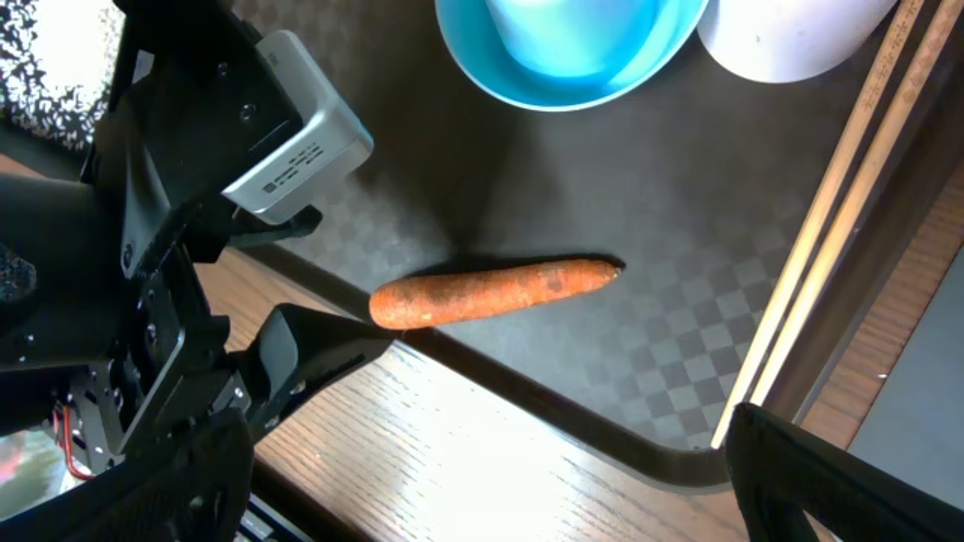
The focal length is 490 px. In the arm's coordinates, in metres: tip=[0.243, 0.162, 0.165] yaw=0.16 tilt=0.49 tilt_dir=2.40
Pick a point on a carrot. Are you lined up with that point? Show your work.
Carrot: at (419, 301)
Going straight down, the gripper lands at: (583, 320)
Gap right in the image ≈ -0.083 m
Gap up in the image ≈ 0.009 m
Image right, in the arm's axes = (cos(yaw), sin(yaw)) = (cos(0.16), sin(0.16)) = (0.987, 0.159)
Image up, in the arm's axes = (-sin(yaw), cos(yaw)) = (-0.159, 0.987)
Move = gap right × image right + gap up × image up = -0.083 × (0.987, 0.159) + 0.009 × (-0.159, 0.987) = (-0.083, -0.004) m
New position = tip + move = (0.243, 0.162) + (-0.083, -0.004) = (0.160, 0.158) m
Length of the move = √((-0.083)² + (-0.004)²) = 0.083 m
Lined up (within 0.02 m)? 0.083 ≥ 0.02, so no
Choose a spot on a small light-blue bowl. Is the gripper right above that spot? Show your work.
Small light-blue bowl: at (487, 62)
Going straight down, the gripper lands at: (583, 320)
Gap right in the image ≈ -0.043 m
Gap up in the image ≈ 0.125 m
Image right, in the arm's axes = (cos(yaw), sin(yaw)) = (cos(0.16), sin(0.16)) = (0.987, 0.159)
Image up, in the arm's axes = (-sin(yaw), cos(yaw)) = (-0.159, 0.987)
Move = gap right × image right + gap up × image up = -0.043 × (0.987, 0.159) + 0.125 × (-0.159, 0.987) = (-0.062, 0.117) m
New position = tip + move = (0.243, 0.162) + (-0.062, 0.117) = (0.181, 0.279) m
Length of the move = √((-0.062)² + 0.117²) = 0.132 m
Lined up (within 0.02 m)? 0.132 ≥ 0.02, so no
